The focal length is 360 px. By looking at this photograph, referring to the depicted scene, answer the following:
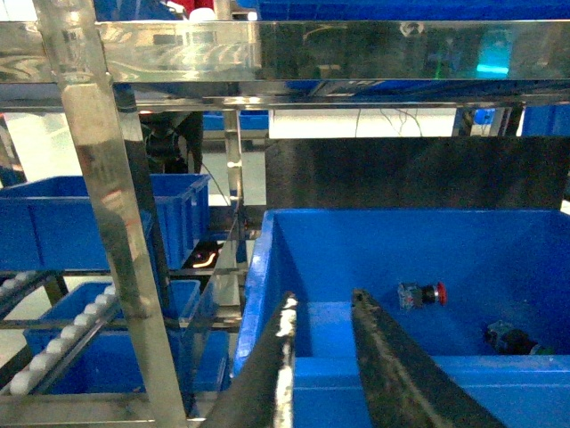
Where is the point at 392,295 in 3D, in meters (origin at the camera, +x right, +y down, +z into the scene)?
(0.165, 0.125, 0.611)

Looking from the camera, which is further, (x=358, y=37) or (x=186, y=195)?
(x=186, y=195)

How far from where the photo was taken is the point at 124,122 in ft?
0.84

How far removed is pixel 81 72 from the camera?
0.764ft

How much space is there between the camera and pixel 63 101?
0.24 metres

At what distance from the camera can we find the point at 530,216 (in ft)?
1.86

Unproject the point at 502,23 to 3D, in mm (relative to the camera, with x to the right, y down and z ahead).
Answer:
(137, -131, 239)

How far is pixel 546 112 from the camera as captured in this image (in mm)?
979

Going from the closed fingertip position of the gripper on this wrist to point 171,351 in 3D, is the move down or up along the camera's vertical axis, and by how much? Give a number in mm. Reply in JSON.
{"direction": "down", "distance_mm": 108}

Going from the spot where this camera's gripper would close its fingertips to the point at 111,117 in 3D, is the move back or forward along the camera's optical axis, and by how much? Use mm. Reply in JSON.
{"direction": "forward", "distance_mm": 146}

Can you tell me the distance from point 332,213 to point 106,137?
14.41 inches

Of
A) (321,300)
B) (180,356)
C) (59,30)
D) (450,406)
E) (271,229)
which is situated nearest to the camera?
(450,406)

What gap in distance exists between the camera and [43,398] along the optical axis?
1.444 ft

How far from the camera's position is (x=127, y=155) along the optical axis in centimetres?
26.3

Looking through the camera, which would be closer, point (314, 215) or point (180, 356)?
point (180, 356)

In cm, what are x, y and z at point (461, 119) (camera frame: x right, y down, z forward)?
(45.4, -28.0, 98.3)

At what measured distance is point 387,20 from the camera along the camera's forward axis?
0.24 meters

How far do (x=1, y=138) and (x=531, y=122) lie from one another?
4.763ft

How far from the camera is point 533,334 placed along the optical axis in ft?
1.77

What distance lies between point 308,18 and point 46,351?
22.79 inches

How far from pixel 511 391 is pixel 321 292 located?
36.2cm

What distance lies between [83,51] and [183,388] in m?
0.34

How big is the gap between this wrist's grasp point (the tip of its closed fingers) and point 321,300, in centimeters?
52.6

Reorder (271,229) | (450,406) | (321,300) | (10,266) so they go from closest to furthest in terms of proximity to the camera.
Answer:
(450,406)
(271,229)
(321,300)
(10,266)

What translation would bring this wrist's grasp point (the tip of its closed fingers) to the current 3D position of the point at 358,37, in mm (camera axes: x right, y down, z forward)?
(32, -141, 131)

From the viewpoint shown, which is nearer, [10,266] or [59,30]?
[59,30]

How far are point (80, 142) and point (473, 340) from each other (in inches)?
21.44
